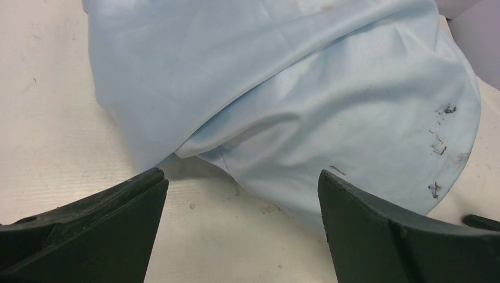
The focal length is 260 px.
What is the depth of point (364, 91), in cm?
20.6
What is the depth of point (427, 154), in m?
0.23
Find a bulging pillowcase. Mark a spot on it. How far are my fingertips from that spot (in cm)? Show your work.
Where the fingertips would meet: pixel (239, 173), depth ≈ 14.9 cm
Bulging pillowcase: pixel (283, 88), depth ≈ 19.7 cm
Forward = object depth − fingertip depth = 19.7 − 14.9 = 4.8 cm
Right of the fingertips ≈ 3.2 cm
Down from the fingertips ≈ -6.0 cm
Distance = √(forward² + right² + down²) = √(4.8² + 3.2² + (-6.0)²) = 8.3 cm
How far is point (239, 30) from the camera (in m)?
0.21
